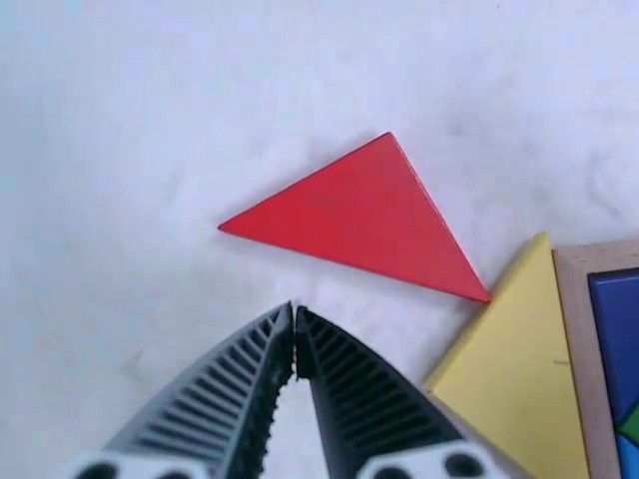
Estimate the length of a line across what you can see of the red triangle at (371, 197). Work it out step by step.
True size ≈ 4.8 cm
Edges: (352, 267), (389, 133)
Size in pixels = sqrt((389 - 352)^2 + (267 - 133)^2) = 139 px
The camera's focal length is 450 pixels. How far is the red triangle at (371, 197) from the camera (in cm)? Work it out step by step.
Depth = focal length * true size / size in pixels = 450 * 4.8 / 139 = 15.5 cm
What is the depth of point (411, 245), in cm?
15.2
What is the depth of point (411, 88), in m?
0.167
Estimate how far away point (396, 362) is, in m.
0.156
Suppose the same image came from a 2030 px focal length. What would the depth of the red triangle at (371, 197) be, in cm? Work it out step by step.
Depth = focal length * true size / size in pixels = 2030 * 4.8 / 139 = 70.1 cm
